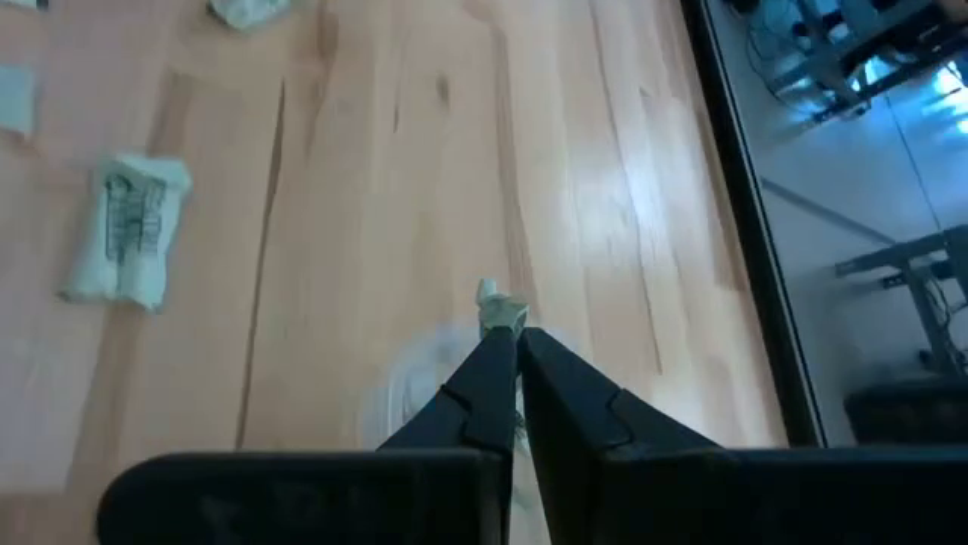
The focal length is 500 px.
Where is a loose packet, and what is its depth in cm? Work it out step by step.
Pixel: (129, 227)
Endpoints: (111, 300), (146, 157)
Apparent span = √((146 − 111)² + (300 − 157)²) = 147 px
Physical span ≈ 5.1 cm
Distance = focal length × physical span / apparent span = 500 × 5.1 / 147 = 17.3 cm
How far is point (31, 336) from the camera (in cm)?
14.8
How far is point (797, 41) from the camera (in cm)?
294.2
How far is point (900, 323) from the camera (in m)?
2.658
